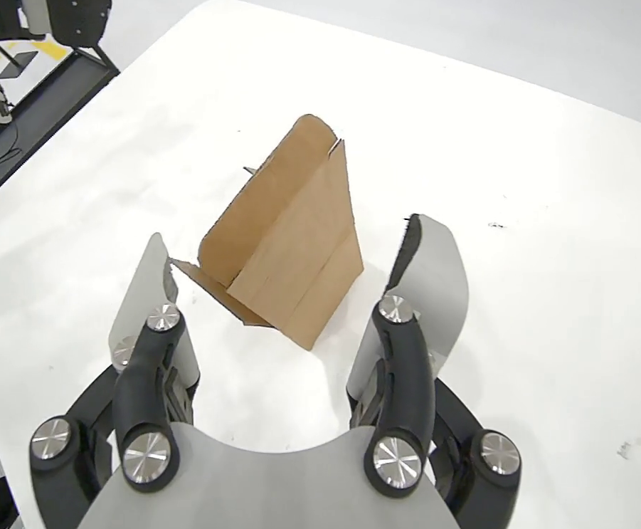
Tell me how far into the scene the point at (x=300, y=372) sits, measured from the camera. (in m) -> about 0.270 metres
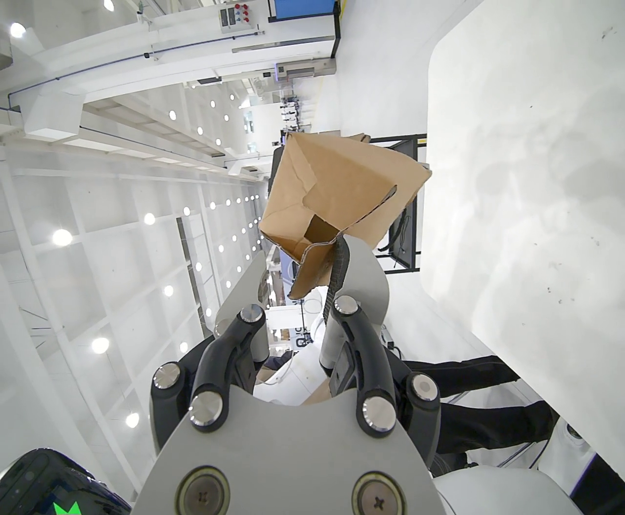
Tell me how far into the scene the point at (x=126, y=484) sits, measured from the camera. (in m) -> about 2.924 metres
